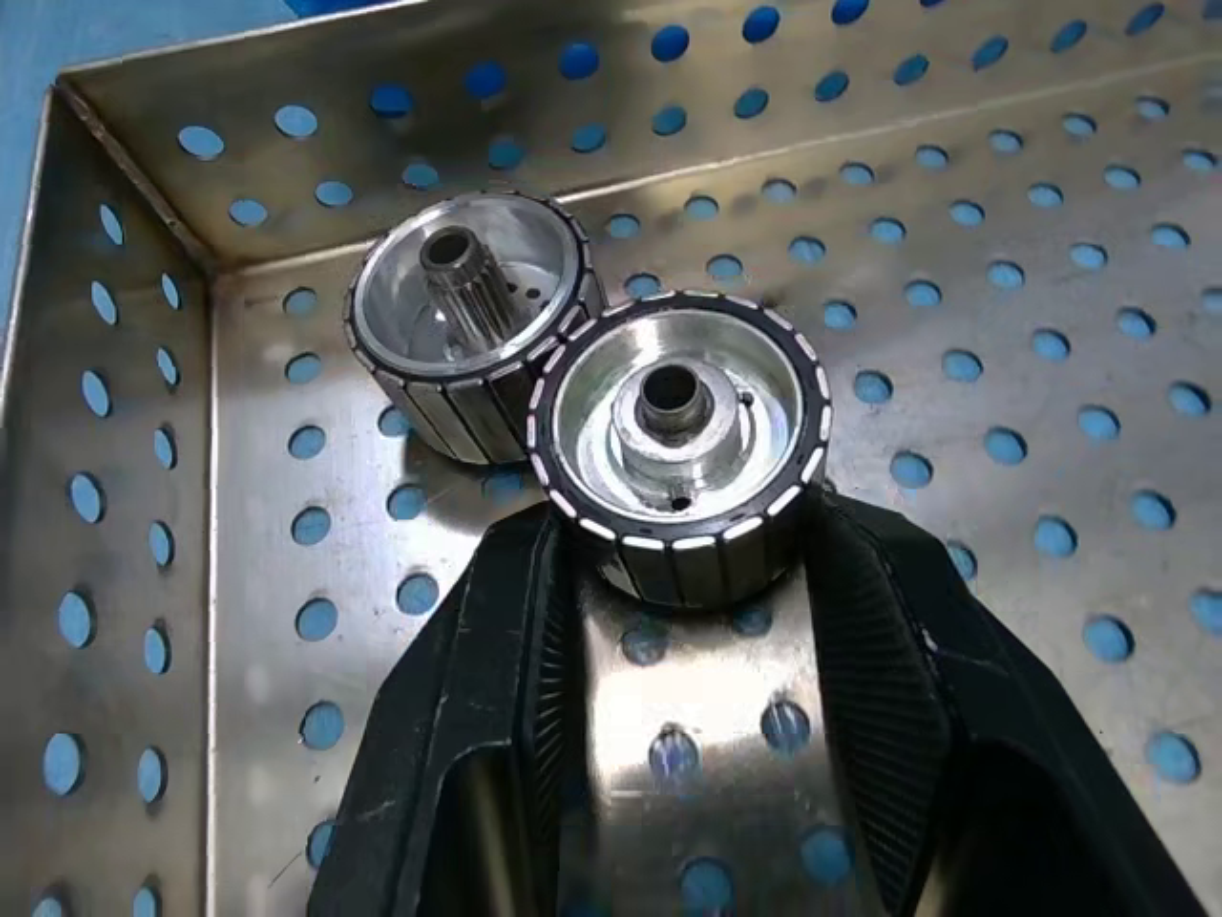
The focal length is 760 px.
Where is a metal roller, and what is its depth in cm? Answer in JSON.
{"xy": [680, 419], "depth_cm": 9.0}
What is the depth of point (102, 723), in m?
0.085
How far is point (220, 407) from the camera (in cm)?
12.4
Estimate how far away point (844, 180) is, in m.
0.133
